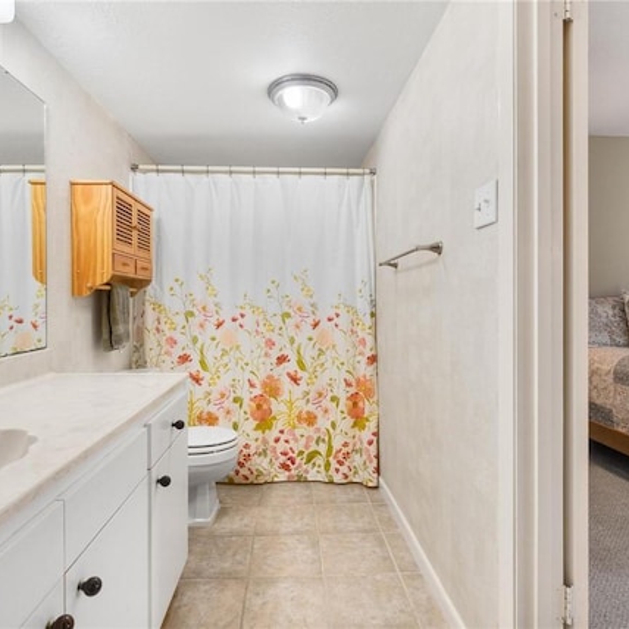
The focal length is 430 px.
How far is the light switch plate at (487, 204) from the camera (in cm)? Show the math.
Edge pixels: (485, 183), (485, 227)
True size: about 12.1 cm
Apparent size = 227 - 183 = 44 px
Depth = focal length * true size / apparent size = 430 * 12.1 / 44 = 118.2 cm
